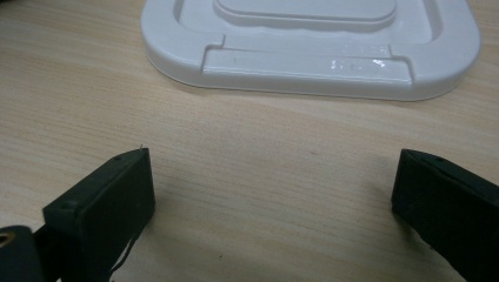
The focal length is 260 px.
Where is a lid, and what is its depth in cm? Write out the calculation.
Position in the image: (306, 58)
Endpoints: (146, 50), (479, 50)
Apparent size = 479 − 146 = 333 px
Actual size ≈ 15.6 cm
Depth = focal length × actual size / apparent size = 260 × 15.6 / 333 = 12.2 cm
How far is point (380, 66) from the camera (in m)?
0.115
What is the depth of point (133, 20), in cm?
14.7
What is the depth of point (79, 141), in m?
0.111
